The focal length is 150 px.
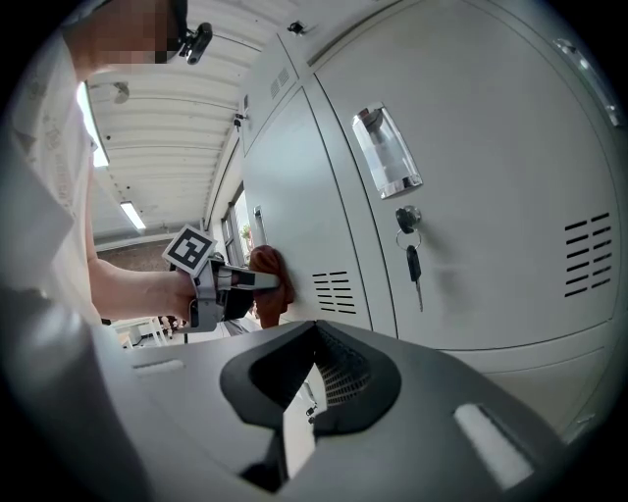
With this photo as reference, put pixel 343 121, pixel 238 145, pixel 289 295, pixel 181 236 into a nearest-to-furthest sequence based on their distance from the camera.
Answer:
pixel 343 121, pixel 181 236, pixel 289 295, pixel 238 145

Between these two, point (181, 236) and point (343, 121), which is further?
point (181, 236)

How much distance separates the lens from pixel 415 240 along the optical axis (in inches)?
4.63

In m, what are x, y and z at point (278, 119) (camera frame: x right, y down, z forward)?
(-0.071, -0.257, 0.232)

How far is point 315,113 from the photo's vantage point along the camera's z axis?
170mm

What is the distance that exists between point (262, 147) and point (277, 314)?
34.9cm

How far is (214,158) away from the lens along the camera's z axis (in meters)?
1.933

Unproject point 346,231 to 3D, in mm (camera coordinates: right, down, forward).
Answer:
(38, -21, 170)

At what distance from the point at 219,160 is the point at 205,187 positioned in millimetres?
984

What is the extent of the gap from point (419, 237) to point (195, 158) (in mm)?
2931

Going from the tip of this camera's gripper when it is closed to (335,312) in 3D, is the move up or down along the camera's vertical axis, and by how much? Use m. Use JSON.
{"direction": "down", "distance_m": 0.038}

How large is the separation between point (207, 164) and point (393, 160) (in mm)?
2991

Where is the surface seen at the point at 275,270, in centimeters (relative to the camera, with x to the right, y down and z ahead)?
(-7.3, 3.8, 27.1)

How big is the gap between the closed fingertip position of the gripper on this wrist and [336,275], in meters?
0.095

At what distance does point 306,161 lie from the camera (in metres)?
0.198

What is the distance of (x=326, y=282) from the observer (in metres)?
0.208

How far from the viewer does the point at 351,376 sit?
6.7 cm

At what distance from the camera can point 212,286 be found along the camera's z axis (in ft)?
0.610

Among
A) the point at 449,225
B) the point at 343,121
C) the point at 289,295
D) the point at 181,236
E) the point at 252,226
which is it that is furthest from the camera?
the point at 252,226

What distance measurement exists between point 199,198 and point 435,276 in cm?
407.5

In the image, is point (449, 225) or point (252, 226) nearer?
point (449, 225)

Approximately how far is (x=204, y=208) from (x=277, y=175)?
4.314 m

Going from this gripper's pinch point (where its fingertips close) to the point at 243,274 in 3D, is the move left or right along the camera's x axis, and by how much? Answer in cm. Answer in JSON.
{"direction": "left", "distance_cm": 10.8}

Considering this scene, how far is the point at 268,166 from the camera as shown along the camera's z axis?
27.5cm

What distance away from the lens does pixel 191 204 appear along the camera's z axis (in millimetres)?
2929

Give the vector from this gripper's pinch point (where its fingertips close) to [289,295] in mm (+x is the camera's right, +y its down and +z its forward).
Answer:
(-39, 34, 166)
